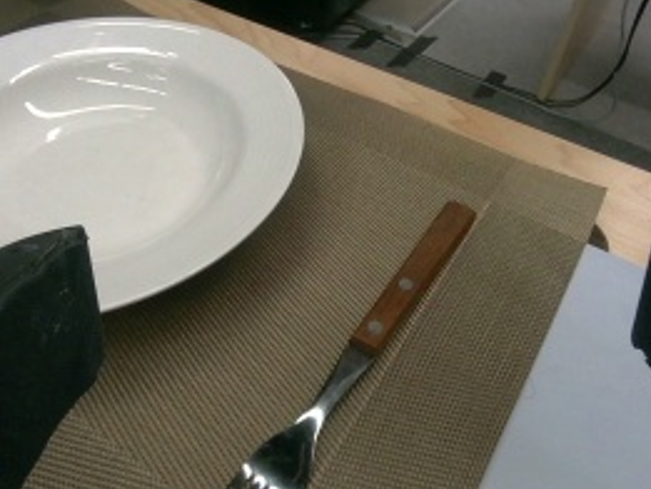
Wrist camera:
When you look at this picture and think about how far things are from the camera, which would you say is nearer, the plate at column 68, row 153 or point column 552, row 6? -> plate at column 68, row 153
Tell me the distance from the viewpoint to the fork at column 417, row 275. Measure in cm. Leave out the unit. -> 24.8
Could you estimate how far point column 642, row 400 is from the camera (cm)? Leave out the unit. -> 22.3
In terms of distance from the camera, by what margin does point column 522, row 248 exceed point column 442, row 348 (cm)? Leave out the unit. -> 3.7
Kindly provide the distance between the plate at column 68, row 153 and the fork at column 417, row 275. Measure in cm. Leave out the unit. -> 19.8
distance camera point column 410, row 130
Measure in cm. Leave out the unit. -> 32.9
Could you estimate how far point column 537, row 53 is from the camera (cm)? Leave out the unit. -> 167.6
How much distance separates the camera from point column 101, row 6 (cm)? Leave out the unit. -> 41.0
